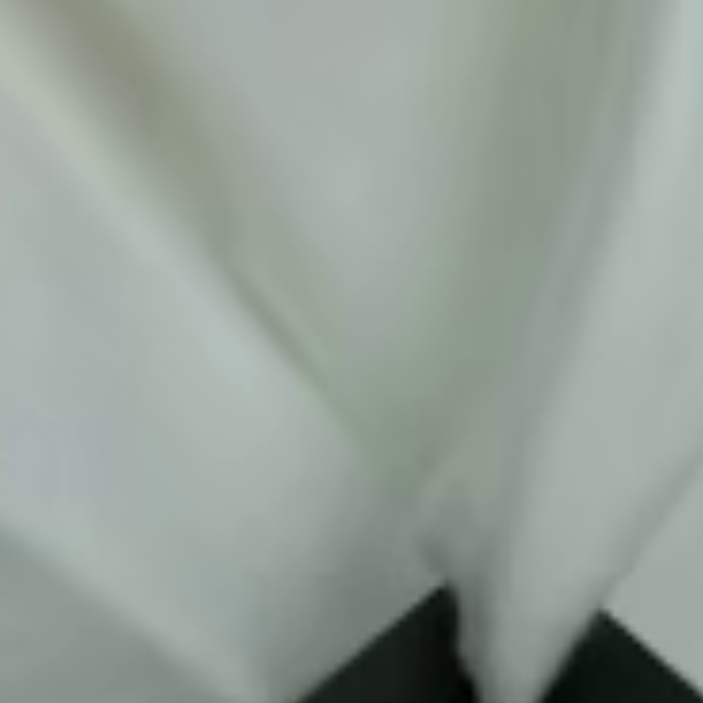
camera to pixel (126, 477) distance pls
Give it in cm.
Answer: 21.6 centimetres
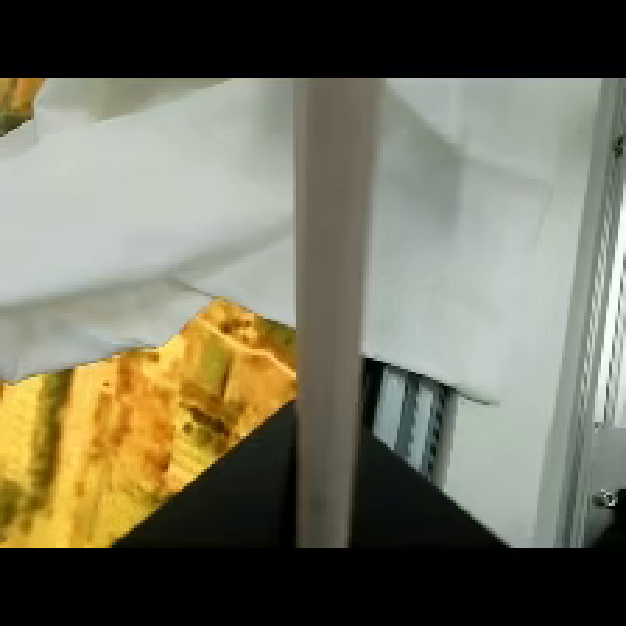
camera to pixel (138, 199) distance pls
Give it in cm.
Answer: 32.5 centimetres
